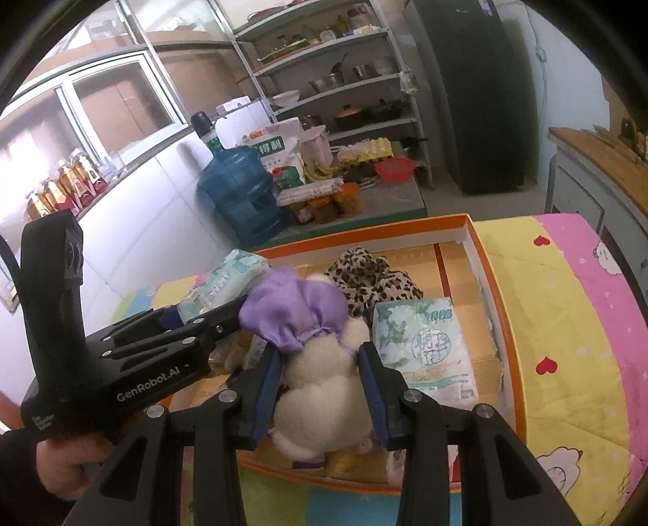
Compute the depth of point (408, 374) in camera coordinates. In m, please.
Approximately 0.123 meters

Between point (392, 413) and point (493, 342), which is at greater depth?
Point (493, 342)

When you look at this picture and think about how far things are from the camera, which would you say is nearer, point (445, 225) or point (160, 230)?
Point (445, 225)

